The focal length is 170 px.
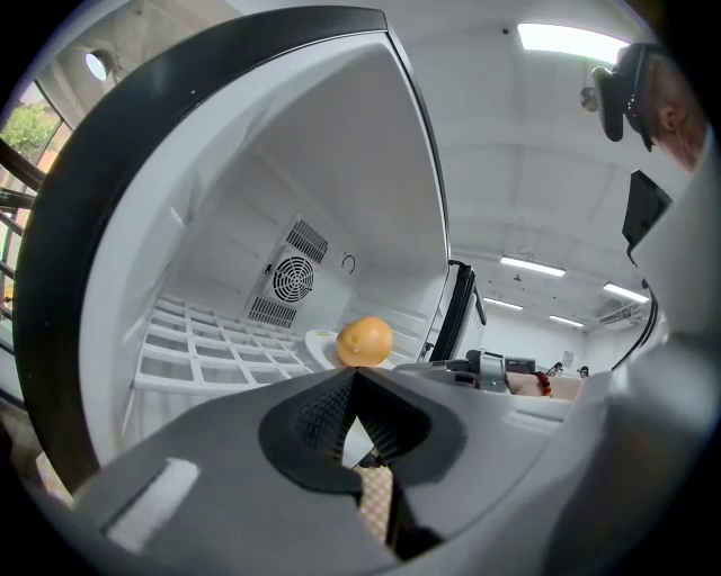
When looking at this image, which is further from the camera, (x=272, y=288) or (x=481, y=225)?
(x=481, y=225)

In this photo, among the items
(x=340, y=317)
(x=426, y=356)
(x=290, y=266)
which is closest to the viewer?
(x=290, y=266)

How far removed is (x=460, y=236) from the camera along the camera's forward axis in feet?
10.46

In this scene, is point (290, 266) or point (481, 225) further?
point (481, 225)

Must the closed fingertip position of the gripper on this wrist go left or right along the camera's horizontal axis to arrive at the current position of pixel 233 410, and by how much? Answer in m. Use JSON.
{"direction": "left", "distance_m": 0.058}

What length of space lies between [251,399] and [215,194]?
22.5 centimetres

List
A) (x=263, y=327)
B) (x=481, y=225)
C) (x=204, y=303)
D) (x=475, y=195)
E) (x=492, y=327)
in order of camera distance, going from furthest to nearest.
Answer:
(x=492, y=327) > (x=481, y=225) > (x=475, y=195) > (x=263, y=327) > (x=204, y=303)

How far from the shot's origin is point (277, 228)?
23.8 cm

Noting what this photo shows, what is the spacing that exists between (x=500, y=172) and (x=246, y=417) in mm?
2915

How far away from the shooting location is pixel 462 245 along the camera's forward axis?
3405 mm

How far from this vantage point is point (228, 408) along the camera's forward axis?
4.9cm

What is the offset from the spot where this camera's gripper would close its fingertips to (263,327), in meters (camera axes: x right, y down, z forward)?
(-0.149, 0.007, 0.115)

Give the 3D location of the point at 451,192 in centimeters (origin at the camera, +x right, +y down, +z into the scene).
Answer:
(146.1, -150.1, 233.0)

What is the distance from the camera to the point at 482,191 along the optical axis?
2026 mm

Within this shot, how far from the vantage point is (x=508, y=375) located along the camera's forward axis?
137mm

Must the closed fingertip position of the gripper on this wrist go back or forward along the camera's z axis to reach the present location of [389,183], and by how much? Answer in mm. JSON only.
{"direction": "forward", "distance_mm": 69}

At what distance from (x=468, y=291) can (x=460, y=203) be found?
2928mm

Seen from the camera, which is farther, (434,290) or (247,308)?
(434,290)

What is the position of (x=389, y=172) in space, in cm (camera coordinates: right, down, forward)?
(3.2, -12.4, 16.4)

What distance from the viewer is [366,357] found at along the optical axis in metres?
0.19

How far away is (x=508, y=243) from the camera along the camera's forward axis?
2615 millimetres

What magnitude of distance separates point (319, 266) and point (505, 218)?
10.845ft

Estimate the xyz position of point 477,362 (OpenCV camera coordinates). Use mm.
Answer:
(143, 94, 173)

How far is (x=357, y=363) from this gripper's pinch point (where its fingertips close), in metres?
0.09

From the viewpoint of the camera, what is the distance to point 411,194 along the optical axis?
0.18 metres

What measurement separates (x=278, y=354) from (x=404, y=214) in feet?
0.77

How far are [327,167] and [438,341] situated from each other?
343 millimetres
